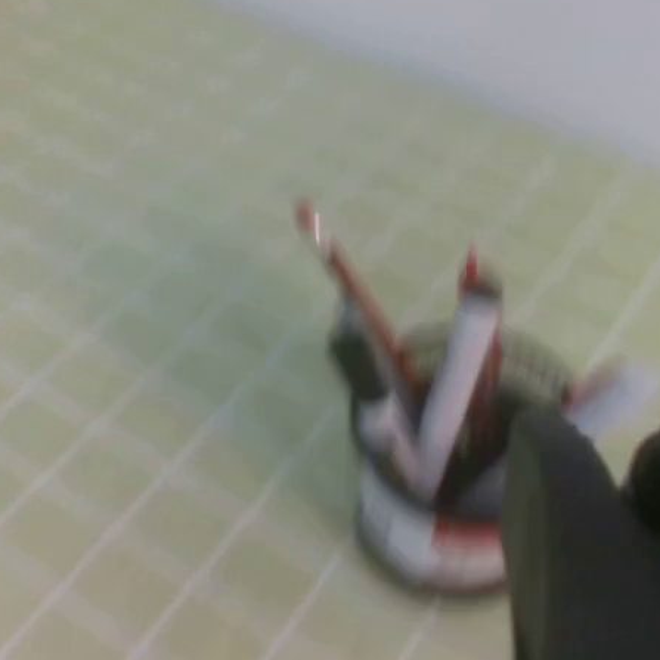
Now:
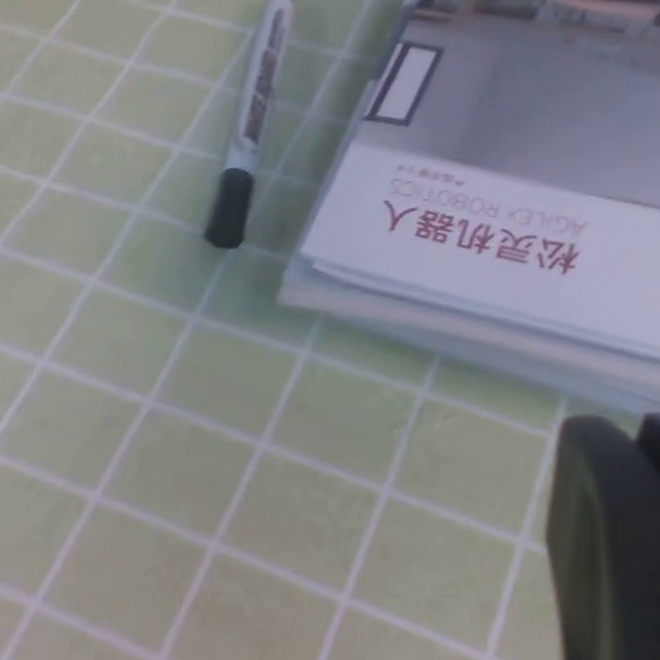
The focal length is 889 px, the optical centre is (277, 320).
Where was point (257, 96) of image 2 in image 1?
out of view
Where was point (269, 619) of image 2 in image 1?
out of view
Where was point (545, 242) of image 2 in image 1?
out of view
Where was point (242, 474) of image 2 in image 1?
out of view
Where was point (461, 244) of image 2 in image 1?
out of view
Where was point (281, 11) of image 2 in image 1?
out of view
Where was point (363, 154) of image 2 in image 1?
out of view
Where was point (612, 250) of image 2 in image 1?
out of view
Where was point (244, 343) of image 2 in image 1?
out of view
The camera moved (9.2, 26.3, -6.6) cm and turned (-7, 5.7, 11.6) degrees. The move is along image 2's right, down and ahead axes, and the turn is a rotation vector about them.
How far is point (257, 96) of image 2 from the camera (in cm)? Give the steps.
Match in image 1: out of view, so can't triangulate
Estimated depth ≈ 41.1 cm
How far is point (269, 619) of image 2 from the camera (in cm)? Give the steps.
Match in image 1: out of view, so can't triangulate
Estimated depth ≈ 29.4 cm
